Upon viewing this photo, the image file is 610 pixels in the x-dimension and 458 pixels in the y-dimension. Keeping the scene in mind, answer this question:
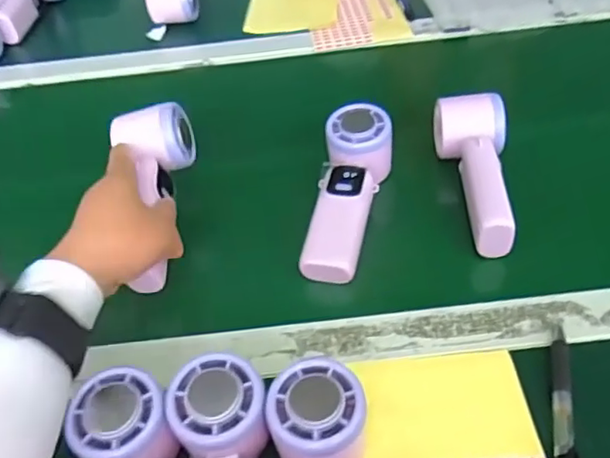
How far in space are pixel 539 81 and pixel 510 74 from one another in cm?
4.3

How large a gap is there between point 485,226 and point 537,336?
89 millimetres

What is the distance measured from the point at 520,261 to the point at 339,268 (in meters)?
0.426

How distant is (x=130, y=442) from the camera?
0.331 meters

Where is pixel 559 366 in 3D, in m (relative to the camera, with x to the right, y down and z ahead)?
(0.164, 0.089, 0.387)

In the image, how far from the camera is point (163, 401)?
1.123 ft

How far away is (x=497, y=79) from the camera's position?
2.724 feet

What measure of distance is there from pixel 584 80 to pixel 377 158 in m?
0.382

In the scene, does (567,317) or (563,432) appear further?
(567,317)

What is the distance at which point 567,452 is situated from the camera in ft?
1.130

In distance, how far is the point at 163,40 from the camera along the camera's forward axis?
0.796m

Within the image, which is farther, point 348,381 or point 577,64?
point 577,64

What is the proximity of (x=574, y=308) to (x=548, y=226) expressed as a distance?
14.74 inches

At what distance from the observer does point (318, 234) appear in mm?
469

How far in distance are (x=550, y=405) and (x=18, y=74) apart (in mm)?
706

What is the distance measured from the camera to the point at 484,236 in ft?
1.494

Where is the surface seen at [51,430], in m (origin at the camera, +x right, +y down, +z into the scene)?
(-0.137, 0.109, 0.324)

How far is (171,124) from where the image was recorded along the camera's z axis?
19.53 inches

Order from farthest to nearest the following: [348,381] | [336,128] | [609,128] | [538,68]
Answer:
[538,68] → [609,128] → [336,128] → [348,381]

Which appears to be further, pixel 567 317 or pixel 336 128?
pixel 336 128

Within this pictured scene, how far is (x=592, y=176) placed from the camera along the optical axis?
73.2 cm

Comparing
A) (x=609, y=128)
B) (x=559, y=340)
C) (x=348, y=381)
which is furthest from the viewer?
(x=609, y=128)

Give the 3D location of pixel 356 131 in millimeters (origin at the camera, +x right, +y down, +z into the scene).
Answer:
(44, -84, 517)
